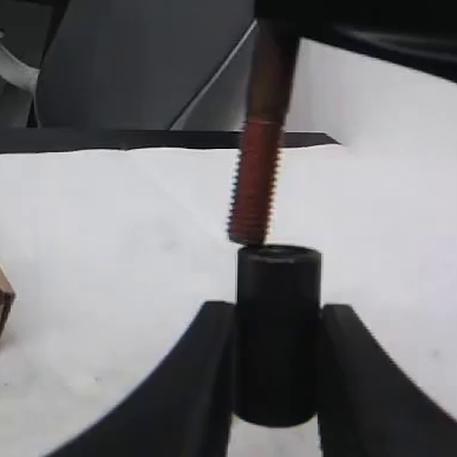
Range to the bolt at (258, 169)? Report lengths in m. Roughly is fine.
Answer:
0.12 metres.
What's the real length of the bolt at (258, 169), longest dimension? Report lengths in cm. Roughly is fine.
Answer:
4 centimetres.
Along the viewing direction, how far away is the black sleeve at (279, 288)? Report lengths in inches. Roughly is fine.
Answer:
4 inches.
